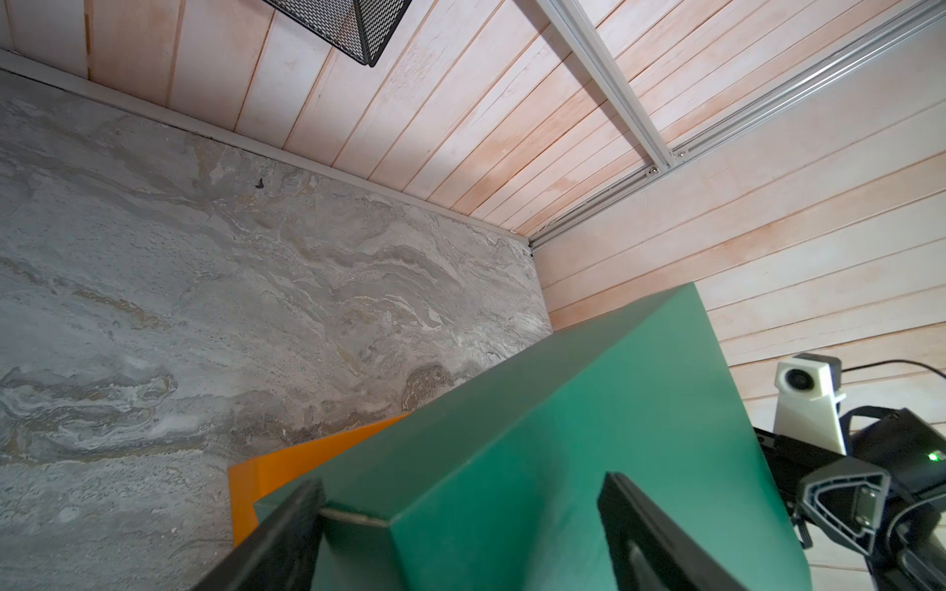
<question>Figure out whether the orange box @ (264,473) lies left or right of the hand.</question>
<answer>Left for the orange box @ (264,473).</answer>
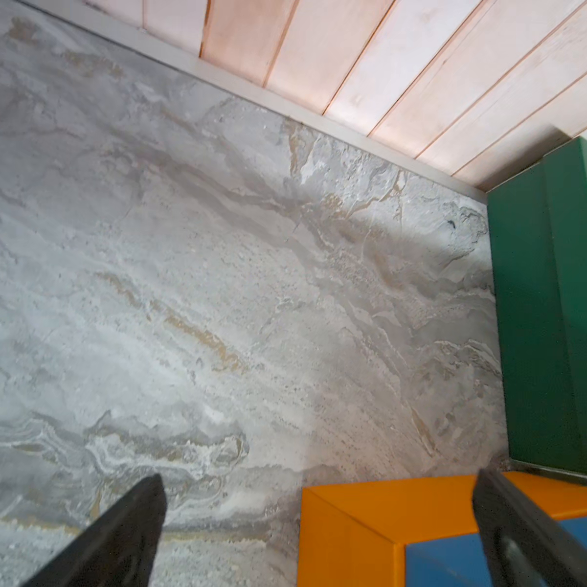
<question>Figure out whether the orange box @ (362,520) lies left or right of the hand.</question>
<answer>Right for the orange box @ (362,520).</answer>
